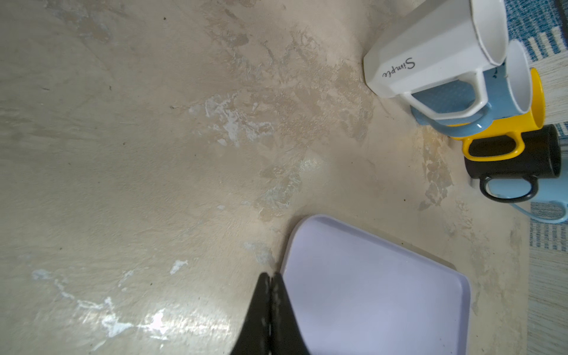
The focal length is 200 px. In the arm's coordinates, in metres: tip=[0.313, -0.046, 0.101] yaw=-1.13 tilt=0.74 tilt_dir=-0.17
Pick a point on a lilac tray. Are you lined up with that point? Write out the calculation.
Lilac tray: at (377, 300)
Going straight down, the gripper lands at: (228, 247)
Error right in the image ≈ 0.188 m
Error up in the image ≈ -0.079 m
Image right, in the arm's axes = (cos(yaw), sin(yaw)) = (cos(-1.13), sin(-1.13)) = (0.427, -0.904)
Image up, in the arm's axes = (-sin(yaw), cos(yaw)) = (0.904, 0.427)
Move = error right * image right + error up * image up = 0.188 * (0.427, -0.904) + (-0.079) * (0.904, 0.427) = (0.009, -0.204) m
Goal = tip + move = (0.313, -0.046) + (0.009, -0.204) = (0.322, -0.250) m
Distance to move = sqrt(0.009^2 + (-0.204)^2) = 0.204 m
Lined up (within 0.02 m)? 0.204 >= 0.02, so no
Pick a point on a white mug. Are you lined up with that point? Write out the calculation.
White mug: at (448, 41)
Going straight down, the gripper lands at: (228, 247)
Error right in the image ≈ 0.161 m
Error up in the image ≈ 0.165 m
Image right, in the arm's axes = (cos(yaw), sin(yaw)) = (cos(-1.13), sin(-1.13)) = (0.427, -0.904)
Image up, in the arm's axes = (-sin(yaw), cos(yaw)) = (0.904, 0.427)
Move = error right * image right + error up * image up = 0.161 * (0.427, -0.904) + 0.165 * (0.904, 0.427) = (0.218, -0.075) m
Goal = tip + move = (0.313, -0.046) + (0.218, -0.075) = (0.531, -0.121) m
Distance to move = sqrt(0.218^2 + (-0.075)^2) = 0.231 m
Lined up (within 0.02 m)? 0.231 >= 0.02, so no
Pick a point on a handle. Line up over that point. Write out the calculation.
Handle: at (474, 78)
Going straight down, the gripper lands at: (228, 247)
Error right in the image ≈ 0.193 m
Error up in the image ≈ 0.139 m
Image right, in the arm's axes = (cos(yaw), sin(yaw)) = (cos(-1.13), sin(-1.13)) = (0.427, -0.904)
Image up, in the arm's axes = (-sin(yaw), cos(yaw)) = (0.904, 0.427)
Move = error right * image right + error up * image up = 0.193 * (0.427, -0.904) + 0.139 * (0.904, 0.427) = (0.208, -0.115) m
Goal = tip + move = (0.313, -0.046) + (0.208, -0.115) = (0.521, -0.161) m
Distance to move = sqrt(0.208^2 + (-0.115)^2) = 0.238 m
Already lined up (within 0.02 m)? 0.238 >= 0.02, so no
